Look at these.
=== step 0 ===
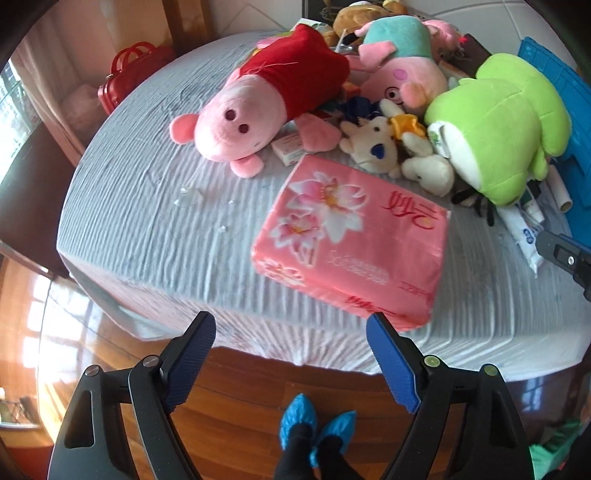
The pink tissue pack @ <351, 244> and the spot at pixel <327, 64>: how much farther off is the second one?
The distance from the camera to the spot at pixel <327, 64> exceeds that to the pink tissue pack @ <351, 244> by 0.029m.
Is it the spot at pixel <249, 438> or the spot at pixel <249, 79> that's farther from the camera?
From the camera's viewpoint, the farther of the spot at pixel <249, 438> and the spot at pixel <249, 79> is the spot at pixel <249, 438>.
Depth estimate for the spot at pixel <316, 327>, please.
Seen from the camera, the spot at pixel <316, 327> lies at a depth of 0.145m.
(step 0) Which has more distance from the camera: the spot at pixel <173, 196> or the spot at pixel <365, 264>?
Between the spot at pixel <365, 264> and the spot at pixel <173, 196>, the object deeper in the scene is the spot at pixel <173, 196>.
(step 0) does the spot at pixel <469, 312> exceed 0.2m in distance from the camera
no
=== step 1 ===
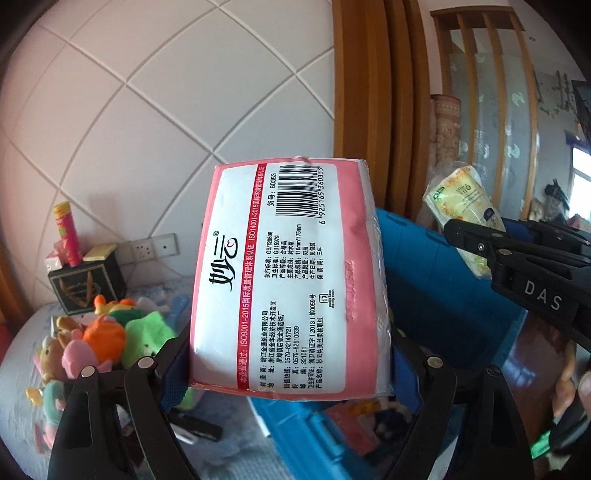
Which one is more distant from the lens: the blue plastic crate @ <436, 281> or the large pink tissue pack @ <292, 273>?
Seen from the camera, of the blue plastic crate @ <436, 281> and the large pink tissue pack @ <292, 273> the further one is the blue plastic crate.
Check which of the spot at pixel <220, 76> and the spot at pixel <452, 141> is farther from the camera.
Of the spot at pixel <220, 76> and the spot at pixel <452, 141>, the one with the larger depth is the spot at pixel <452, 141>.
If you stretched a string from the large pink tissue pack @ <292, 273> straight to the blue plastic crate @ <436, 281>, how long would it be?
Going straight from the large pink tissue pack @ <292, 273> to the blue plastic crate @ <436, 281> covers 0.464m.
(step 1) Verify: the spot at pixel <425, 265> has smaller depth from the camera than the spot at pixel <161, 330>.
no
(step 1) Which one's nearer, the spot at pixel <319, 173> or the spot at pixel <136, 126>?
The nearer to the camera, of the spot at pixel <319, 173> and the spot at pixel <136, 126>, is the spot at pixel <319, 173>.
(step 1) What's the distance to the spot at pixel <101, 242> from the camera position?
The distance from the camera to the spot at pixel <101, 242> is 0.614m.
